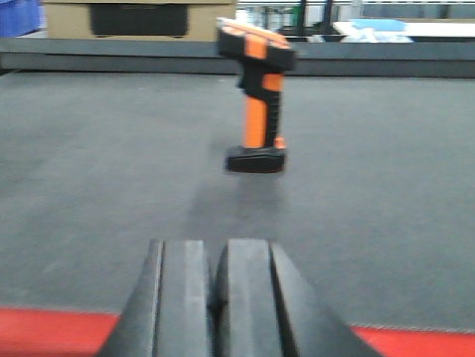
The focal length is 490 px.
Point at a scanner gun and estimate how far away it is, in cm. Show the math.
Position in the image: (257, 95)
Endpoints: (255, 27), (255, 172)
Span in pixels = 172 − 27 = 145 px
Actual span ≈ 17.0 cm
Distance = focal length × actual span ÷ span in pixels = 490 × 17.0 ÷ 145 = 57.4 cm
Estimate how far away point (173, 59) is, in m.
1.166
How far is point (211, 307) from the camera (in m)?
0.092
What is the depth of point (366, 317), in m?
0.356
